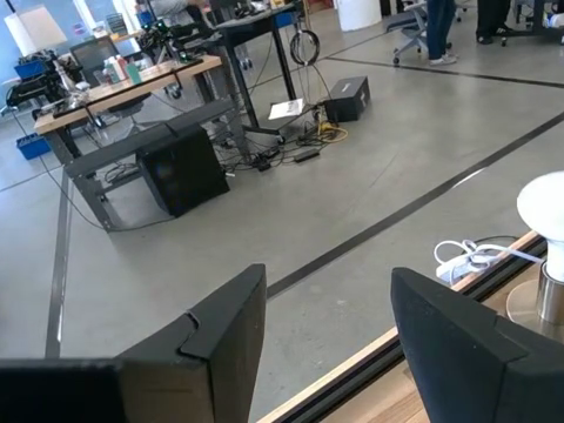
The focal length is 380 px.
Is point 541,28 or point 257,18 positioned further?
point 541,28

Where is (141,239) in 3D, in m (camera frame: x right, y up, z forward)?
(-0.935, -0.184, 2.567)

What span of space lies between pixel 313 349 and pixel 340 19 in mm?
5640

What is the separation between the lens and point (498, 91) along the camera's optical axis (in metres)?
2.931

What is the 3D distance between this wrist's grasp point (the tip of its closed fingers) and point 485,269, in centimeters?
44.3

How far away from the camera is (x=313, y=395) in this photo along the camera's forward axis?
0.400m

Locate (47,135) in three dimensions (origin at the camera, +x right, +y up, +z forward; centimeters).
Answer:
(-147.6, 47.8, 243.4)

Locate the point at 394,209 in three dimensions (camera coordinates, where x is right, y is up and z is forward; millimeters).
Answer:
(617, 10, 2073)

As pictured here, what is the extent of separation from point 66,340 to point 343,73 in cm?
371.7

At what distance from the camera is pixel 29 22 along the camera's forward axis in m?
2.049

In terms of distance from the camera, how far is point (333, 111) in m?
3.217

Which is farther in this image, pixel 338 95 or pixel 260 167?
pixel 338 95

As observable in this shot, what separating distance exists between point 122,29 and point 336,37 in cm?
354.3

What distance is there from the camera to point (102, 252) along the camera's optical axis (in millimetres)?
2561

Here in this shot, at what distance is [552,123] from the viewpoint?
7.690 feet

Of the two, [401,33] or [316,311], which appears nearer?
[316,311]

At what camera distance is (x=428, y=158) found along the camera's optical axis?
7.911 feet

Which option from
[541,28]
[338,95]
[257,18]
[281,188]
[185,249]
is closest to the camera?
[185,249]

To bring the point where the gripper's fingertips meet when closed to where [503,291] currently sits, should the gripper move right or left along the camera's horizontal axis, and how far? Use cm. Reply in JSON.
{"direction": "right", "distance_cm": 25.8}

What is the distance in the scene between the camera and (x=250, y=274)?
0.100m

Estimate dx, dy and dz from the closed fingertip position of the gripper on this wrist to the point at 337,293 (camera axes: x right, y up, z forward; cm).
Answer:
(23.6, -34.5, 158.4)

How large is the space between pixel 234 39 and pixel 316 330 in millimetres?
2301

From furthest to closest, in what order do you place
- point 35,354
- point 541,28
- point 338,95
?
point 541,28 → point 338,95 → point 35,354

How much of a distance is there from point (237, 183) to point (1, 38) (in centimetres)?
426.1

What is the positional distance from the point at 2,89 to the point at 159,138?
158.58 inches

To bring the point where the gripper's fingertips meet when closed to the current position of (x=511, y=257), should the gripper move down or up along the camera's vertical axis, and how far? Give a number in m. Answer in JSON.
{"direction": "down", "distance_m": 0.039}

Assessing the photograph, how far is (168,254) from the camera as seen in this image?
2329 millimetres
